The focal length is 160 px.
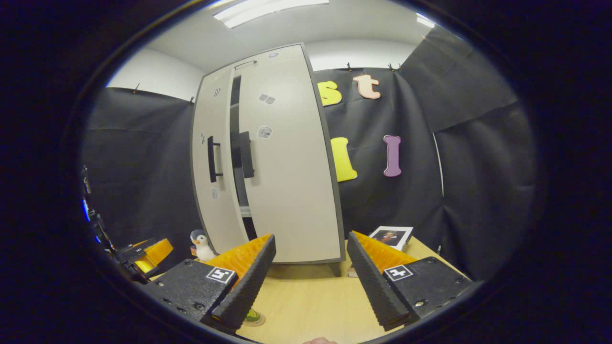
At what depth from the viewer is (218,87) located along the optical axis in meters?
0.431

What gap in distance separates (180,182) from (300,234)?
1.084 meters

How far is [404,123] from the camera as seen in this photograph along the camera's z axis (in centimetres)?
82.5

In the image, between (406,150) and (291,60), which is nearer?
(291,60)

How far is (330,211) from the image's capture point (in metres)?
0.428

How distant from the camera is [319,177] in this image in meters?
0.424

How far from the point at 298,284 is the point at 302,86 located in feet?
2.585

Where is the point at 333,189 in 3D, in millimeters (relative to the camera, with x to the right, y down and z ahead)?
(76, 44, 423)

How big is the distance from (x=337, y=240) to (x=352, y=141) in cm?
68.1

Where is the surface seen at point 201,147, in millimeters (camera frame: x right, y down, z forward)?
(-385, -115, 454)

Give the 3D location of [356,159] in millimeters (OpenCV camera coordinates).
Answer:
(301, -110, 892)

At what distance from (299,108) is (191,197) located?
1.108 metres

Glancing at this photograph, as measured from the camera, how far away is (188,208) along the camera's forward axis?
0.915 meters

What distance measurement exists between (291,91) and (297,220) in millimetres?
452

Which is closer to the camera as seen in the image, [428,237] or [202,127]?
[202,127]

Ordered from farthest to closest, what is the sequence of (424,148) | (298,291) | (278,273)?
(424,148), (278,273), (298,291)

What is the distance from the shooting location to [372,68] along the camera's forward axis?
2.864 ft

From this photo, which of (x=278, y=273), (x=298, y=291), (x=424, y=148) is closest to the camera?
(x=298, y=291)

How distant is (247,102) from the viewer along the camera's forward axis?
0.439m

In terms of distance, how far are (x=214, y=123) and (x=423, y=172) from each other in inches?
47.47

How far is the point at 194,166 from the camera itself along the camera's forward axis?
0.473 m

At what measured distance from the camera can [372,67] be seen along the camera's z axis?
0.871 m

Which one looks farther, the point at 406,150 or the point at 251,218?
the point at 406,150
